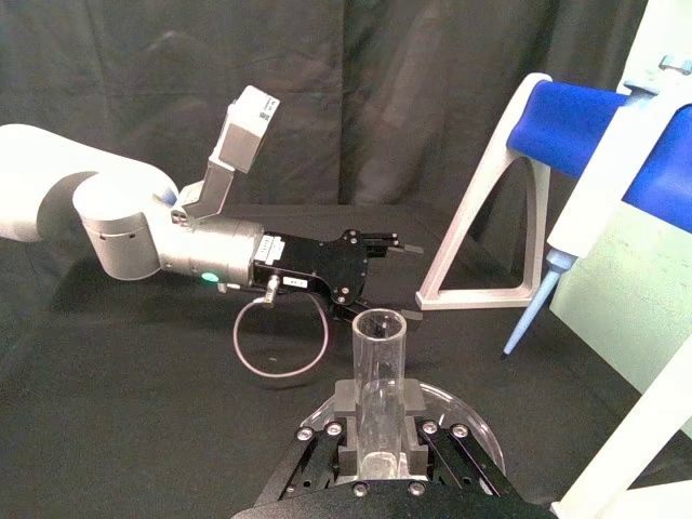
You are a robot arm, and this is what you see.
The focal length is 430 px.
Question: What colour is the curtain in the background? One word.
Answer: Black

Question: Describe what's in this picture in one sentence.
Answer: A gripper in the foreground holds a clear glass tube upright over a dark work surface, with another robot arm on the left and a pipette hanging on a blue and white stand on the right.

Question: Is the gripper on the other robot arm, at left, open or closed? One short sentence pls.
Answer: The other arm's gripper is open.

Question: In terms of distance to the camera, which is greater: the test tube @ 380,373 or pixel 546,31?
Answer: pixel 546,31

